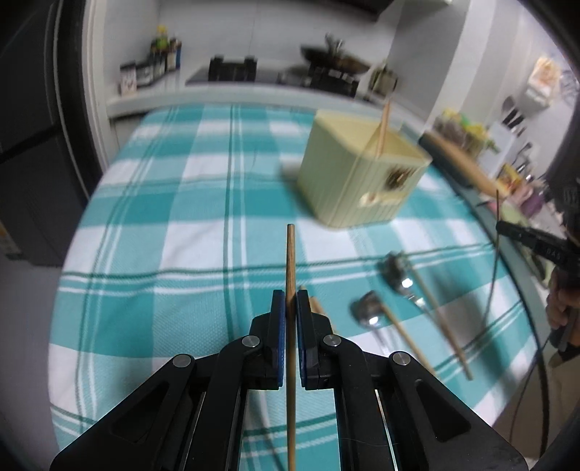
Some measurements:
> Between the surface at (357, 286) and the surface at (122, 319), which is nearer the lens?
The surface at (122, 319).
> How far does the surface at (166, 241) lie from the point of view of this shot? In m, please.
0.252 metres.
> Please report the distance between the lens and the surface at (340, 258). In m, please.
0.290 metres.
